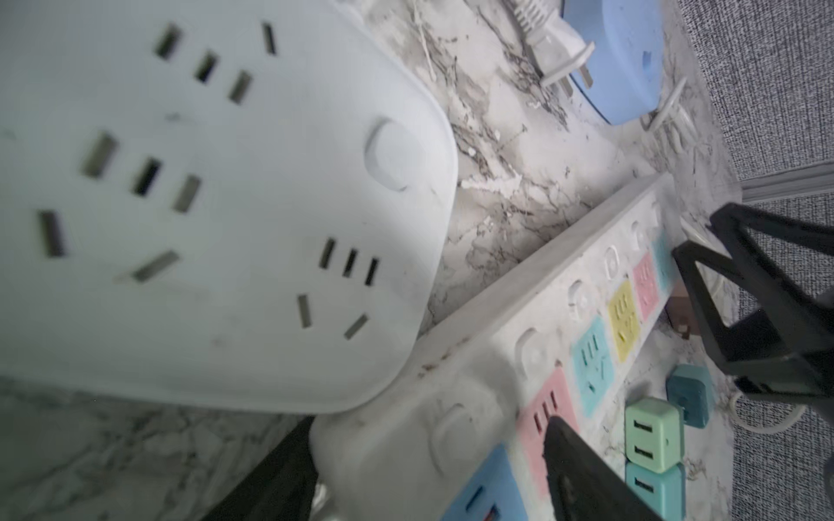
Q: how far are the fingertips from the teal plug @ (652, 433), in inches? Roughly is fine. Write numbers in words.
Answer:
nine inches
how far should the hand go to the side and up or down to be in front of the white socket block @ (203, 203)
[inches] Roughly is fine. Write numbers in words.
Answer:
left two inches, up three inches
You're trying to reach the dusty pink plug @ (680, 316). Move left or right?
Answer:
right
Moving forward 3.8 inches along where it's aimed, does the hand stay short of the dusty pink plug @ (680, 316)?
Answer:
yep
